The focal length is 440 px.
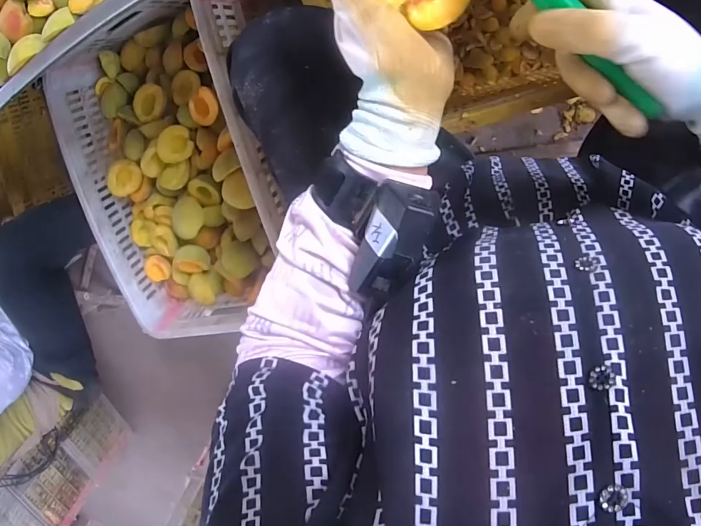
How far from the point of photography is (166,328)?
72.3 centimetres

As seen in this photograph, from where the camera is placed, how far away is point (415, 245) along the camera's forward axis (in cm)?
22.8

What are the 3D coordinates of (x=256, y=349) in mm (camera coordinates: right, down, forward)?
(-61, 55, 275)

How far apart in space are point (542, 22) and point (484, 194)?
0.592 metres

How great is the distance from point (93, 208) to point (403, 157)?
2.074 feet

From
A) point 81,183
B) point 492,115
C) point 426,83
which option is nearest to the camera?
point 426,83

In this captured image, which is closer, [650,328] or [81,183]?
[650,328]

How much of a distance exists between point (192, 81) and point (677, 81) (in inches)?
25.00

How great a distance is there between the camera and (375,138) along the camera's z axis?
247 millimetres

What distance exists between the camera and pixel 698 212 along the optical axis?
0.210m

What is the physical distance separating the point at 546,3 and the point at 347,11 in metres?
0.113

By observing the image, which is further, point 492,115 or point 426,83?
point 492,115

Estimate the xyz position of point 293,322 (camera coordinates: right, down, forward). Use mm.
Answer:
(-36, 37, 269)

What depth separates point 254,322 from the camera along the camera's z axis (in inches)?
11.17

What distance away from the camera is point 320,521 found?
0.540ft

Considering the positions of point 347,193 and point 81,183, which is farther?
point 81,183

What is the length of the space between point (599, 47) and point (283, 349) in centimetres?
24.8

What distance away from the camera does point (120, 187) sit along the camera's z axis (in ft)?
2.238

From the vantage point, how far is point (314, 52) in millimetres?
320

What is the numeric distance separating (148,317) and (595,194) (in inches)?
29.23

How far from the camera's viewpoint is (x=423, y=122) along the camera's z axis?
0.249 m

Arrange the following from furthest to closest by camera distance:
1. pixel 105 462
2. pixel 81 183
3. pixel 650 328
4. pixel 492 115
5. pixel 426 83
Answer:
pixel 105 462, pixel 81 183, pixel 492 115, pixel 426 83, pixel 650 328

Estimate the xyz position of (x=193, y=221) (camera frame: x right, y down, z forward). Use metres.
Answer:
(-0.249, -0.063, 0.657)
